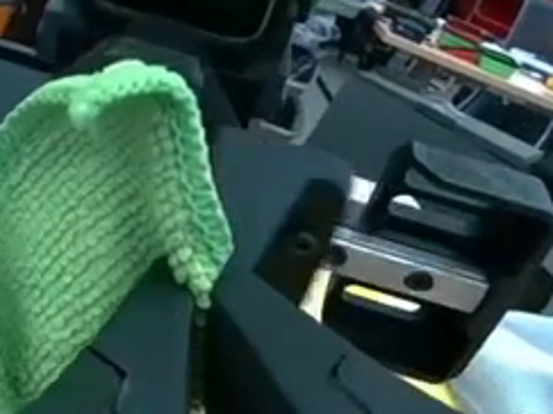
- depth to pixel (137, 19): 18cm.
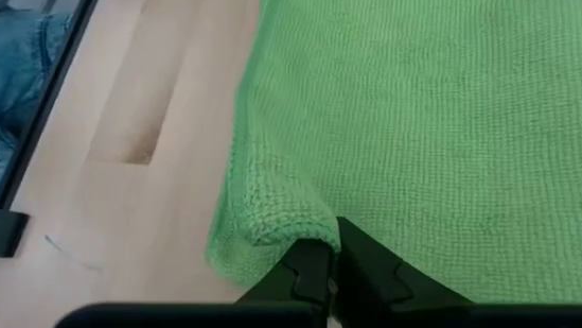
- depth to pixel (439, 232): 12cm.
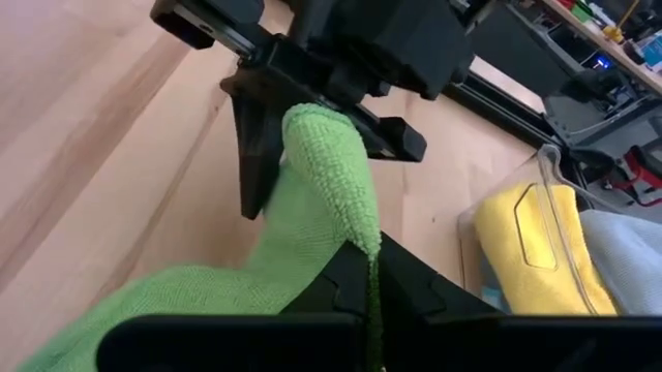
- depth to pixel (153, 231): 21cm.
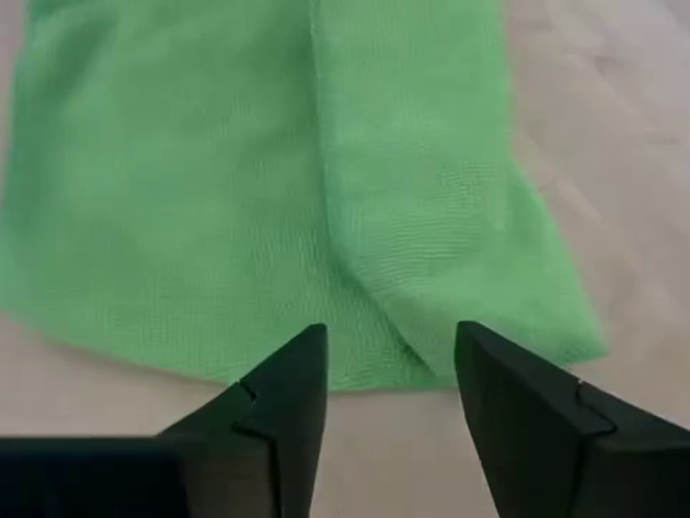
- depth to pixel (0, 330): 18cm.
